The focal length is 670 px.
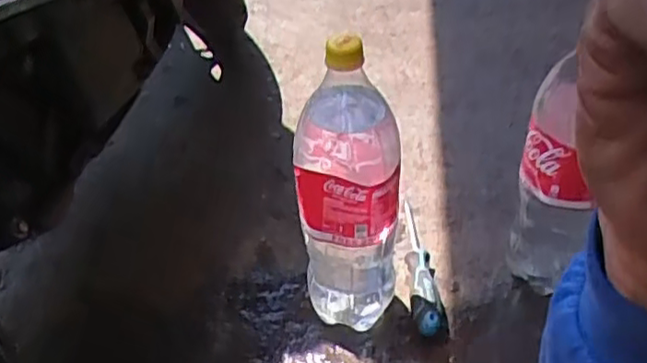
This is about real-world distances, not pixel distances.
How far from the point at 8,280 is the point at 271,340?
332mm

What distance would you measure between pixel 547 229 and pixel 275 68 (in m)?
0.540

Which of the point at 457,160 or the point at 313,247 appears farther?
the point at 457,160

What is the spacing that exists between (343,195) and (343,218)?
0.089ft

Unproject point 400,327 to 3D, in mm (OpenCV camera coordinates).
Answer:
(84, 160, 731)

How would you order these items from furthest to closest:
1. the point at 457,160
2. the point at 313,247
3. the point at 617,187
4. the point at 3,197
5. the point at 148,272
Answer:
the point at 457,160 > the point at 148,272 > the point at 313,247 > the point at 3,197 > the point at 617,187

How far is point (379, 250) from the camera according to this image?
676 mm

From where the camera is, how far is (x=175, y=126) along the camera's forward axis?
0.961 metres

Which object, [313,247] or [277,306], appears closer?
[313,247]

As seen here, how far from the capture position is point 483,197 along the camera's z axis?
0.905m

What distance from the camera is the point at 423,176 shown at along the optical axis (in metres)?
0.921

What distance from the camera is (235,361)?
2.297 feet

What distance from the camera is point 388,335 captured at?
726 mm

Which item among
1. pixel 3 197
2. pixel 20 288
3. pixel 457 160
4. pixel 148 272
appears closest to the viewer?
pixel 3 197

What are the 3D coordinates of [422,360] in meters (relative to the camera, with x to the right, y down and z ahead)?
(0.105, 0.190, 0.705)

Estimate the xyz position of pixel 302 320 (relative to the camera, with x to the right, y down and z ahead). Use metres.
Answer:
(-0.023, 0.152, 0.732)

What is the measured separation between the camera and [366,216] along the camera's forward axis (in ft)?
1.946

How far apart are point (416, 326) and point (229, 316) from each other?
21.0cm

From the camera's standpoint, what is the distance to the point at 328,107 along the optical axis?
22.98 inches

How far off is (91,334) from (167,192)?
8.89 inches

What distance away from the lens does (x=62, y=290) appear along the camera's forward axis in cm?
76.7

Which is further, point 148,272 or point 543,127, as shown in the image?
point 148,272

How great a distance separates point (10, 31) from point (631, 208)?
16.49 inches
